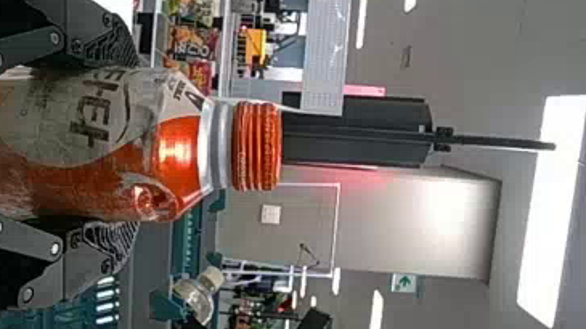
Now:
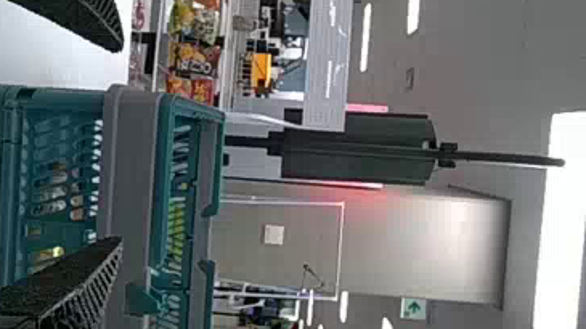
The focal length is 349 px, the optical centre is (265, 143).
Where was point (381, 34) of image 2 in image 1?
[378, 11]
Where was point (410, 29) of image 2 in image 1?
[407, 6]
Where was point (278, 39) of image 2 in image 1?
[273, 14]
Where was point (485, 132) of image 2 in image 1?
[480, 113]
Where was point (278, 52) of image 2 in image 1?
[273, 27]
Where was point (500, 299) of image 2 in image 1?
[486, 274]
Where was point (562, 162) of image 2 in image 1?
[553, 146]
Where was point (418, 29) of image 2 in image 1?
[415, 6]
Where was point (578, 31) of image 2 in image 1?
[577, 13]
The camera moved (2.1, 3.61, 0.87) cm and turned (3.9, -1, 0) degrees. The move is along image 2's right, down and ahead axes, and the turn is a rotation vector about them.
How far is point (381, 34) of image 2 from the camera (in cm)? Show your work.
Match in image 1: (378, 11)
Lens distortion: small
Corrected for the turn = (378, 11) rotated by (-3.9, 1, 0) degrees = (382, 37)
Parallax in y = 37 - 34 = 3 px, too small to triangulate
Estimated depth ≈ 564.5 cm
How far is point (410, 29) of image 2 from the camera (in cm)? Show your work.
Match in image 1: (407, 6)
Lens distortion: small
Corrected for the turn = (407, 6) rotated by (-3.9, 1, 0) degrees = (411, 32)
Parallax in y = 32 - 29 = 3 px, too small to triangulate
Estimated depth ≈ 435.8 cm
